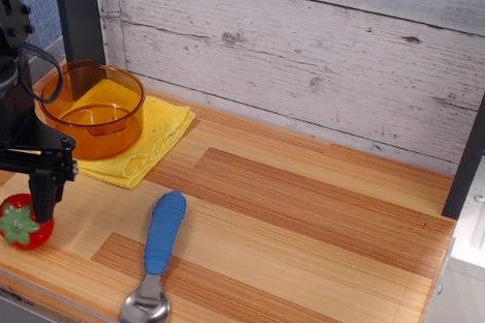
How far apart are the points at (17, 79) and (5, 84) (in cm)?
1.2
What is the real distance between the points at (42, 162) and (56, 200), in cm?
5.0
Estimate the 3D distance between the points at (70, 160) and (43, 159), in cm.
1.8
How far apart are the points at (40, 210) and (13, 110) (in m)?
0.07
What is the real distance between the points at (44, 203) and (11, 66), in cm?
9.2
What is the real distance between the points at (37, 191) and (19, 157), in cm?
2.5
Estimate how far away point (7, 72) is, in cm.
36.4
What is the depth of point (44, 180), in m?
0.40
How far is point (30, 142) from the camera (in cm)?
39.1
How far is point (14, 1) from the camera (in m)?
0.34
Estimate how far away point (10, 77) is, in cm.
36.1
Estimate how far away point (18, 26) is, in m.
0.35
